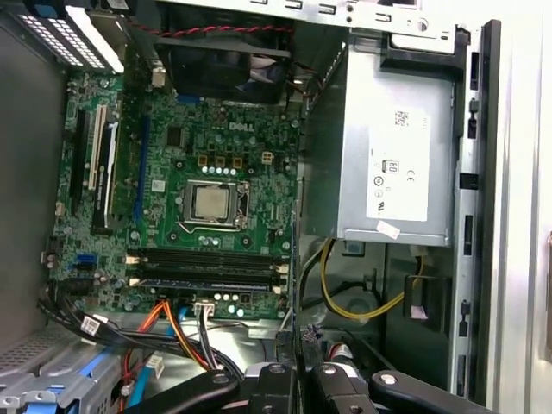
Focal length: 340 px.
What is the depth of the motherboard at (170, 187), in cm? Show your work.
Actual span ≈ 24.1 cm
Endpoints: (59, 178), (294, 199)
Span in pixels = √((294 - 59)² + (199 - 178)²) = 236 px
Distance from the camera = focal length · actual span / span in pixels = 340 · 24.1 / 236 = 34.7 cm
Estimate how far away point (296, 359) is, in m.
0.138
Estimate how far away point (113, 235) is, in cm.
34.7
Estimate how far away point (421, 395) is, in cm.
10.4
